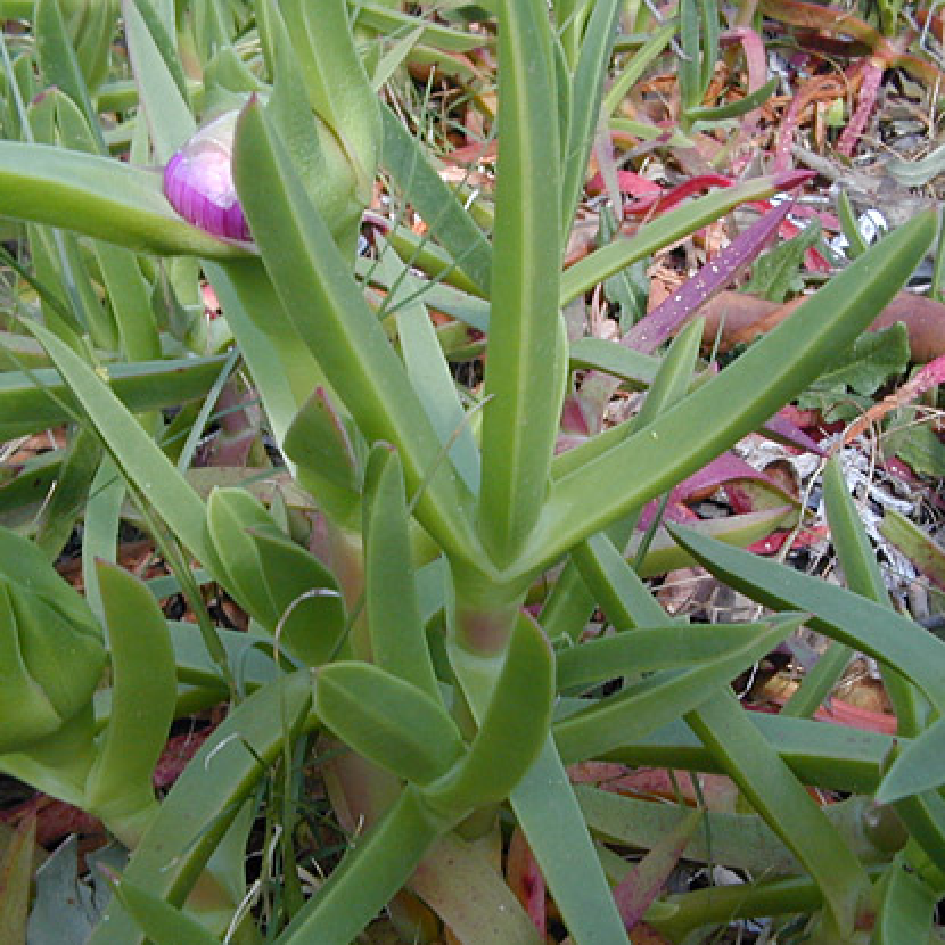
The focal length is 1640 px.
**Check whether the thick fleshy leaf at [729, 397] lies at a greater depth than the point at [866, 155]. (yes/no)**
No.

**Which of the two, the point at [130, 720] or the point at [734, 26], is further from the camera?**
The point at [734, 26].

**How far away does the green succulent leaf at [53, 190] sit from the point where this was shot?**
About 25.6 cm.

